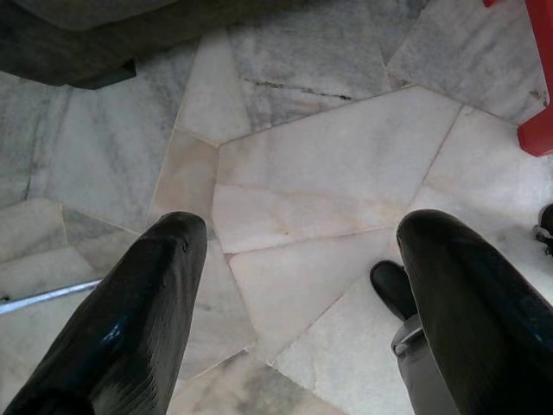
### 60 inches — is pixel (352,119) closer than that to the camera? Return a boolean.
True

### From where the camera sits, does pixel (76,29) lie nearer than the marble floor @ (328,163)? Return a boolean.
True

### From where this photo was taken, how far away is pixel (375,335) in inches? Round it. Tell me briefly.
Looks like 26 inches.

### Tell me the distance from the viewpoint to pixel (259,138). [inches] Round it. Tell me briefly.
Looks like 28 inches.

### Estimate how far from the lens pixel (330,41) is. [inches] Round it. Tell me briefly.
Its depth is about 27 inches.

